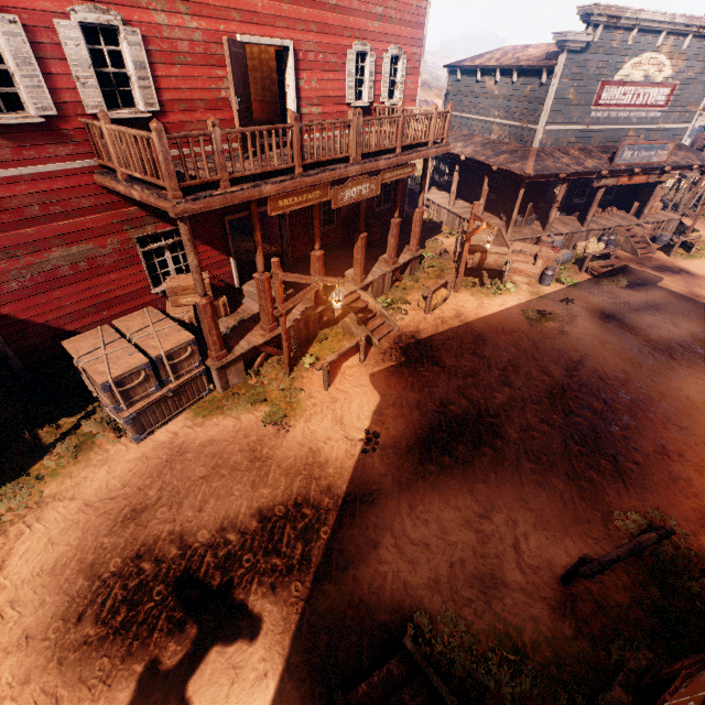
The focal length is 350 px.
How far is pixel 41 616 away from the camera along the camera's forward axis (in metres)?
5.41

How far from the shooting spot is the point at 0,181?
21.4 ft

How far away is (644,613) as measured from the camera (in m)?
5.66

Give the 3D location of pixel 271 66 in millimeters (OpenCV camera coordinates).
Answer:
(-2677, -9452, 11656)

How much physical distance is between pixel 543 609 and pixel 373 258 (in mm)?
11576

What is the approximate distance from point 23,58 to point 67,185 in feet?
6.64

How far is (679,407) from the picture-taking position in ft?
30.6

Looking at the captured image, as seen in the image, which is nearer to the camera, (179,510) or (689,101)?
(179,510)

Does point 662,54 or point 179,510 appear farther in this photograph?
point 662,54

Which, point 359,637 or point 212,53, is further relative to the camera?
point 212,53

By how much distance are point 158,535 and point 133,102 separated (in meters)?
8.96

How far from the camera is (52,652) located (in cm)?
507

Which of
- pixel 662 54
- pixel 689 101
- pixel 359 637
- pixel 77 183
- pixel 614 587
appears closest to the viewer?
pixel 359 637

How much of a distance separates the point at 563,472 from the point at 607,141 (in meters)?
17.6

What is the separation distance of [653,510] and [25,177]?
13.8m

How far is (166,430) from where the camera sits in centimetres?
825

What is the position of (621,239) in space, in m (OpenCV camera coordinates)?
(13.57, -5.69, 17.77)

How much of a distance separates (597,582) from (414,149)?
37.8 feet

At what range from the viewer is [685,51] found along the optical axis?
617 inches

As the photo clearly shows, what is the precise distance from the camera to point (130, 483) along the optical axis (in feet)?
23.6

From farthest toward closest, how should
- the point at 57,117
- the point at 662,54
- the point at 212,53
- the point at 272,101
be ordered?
the point at 662,54, the point at 272,101, the point at 212,53, the point at 57,117

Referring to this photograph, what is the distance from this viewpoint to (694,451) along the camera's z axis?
823 centimetres

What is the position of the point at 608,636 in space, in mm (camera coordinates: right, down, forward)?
(3928, 4350, 5406)
